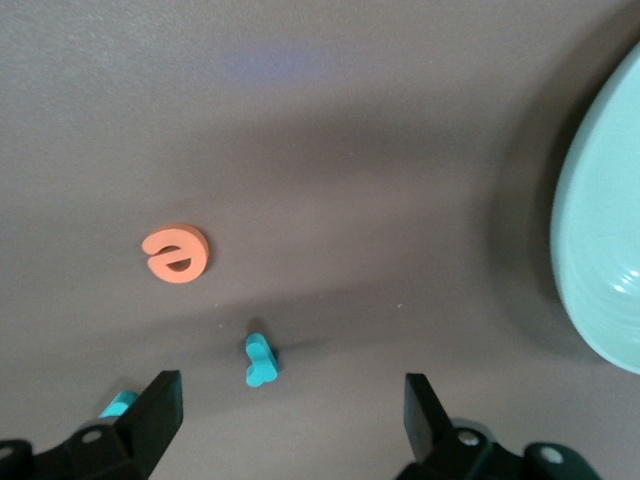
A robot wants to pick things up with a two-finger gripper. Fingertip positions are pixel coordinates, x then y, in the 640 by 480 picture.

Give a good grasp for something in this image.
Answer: [[225, 360], [297, 356]]

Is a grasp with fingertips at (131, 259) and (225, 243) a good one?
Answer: Yes

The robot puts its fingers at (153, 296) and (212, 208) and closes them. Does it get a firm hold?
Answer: Yes

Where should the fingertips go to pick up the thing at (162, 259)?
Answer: [[156, 312], [208, 186]]

